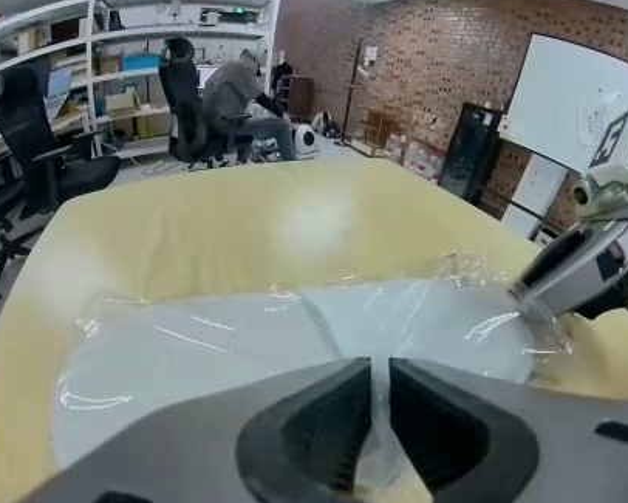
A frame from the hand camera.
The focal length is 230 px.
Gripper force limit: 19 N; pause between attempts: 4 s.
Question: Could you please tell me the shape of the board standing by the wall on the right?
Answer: Rectangular

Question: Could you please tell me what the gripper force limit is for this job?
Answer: The gripper force limit is 19 N.

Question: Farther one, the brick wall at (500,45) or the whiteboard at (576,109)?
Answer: brick wall

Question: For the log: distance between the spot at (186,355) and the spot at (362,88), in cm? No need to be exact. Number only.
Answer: 427

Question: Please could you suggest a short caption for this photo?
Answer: Gripper over plastic-wrapped white items

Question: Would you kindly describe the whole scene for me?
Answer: A gripper reaches over a table with a pale yellow surface, where white, rounded items lie in clear plastic wrapping. Behind the table, a person sits near black office chairs and cluttered white shelves. A brick wall and a whiteboard are on the right.

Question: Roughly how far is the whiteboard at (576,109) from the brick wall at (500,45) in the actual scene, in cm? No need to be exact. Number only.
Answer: 131

